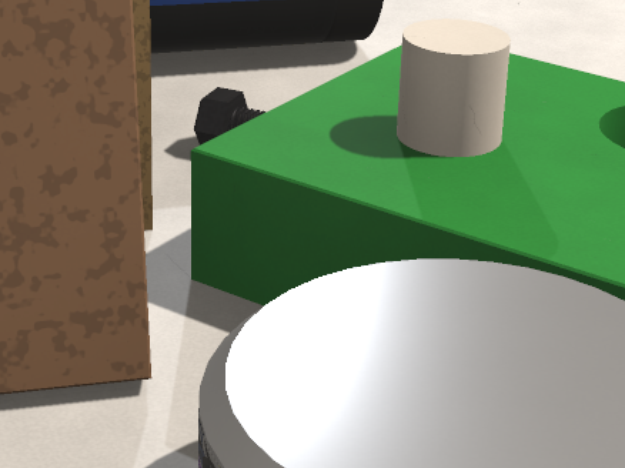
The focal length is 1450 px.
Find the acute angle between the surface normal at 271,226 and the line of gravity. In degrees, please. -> 90°
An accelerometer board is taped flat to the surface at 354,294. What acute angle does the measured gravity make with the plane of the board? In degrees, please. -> 90°
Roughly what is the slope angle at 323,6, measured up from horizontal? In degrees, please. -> 69°
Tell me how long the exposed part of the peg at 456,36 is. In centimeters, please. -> 2.4 centimeters
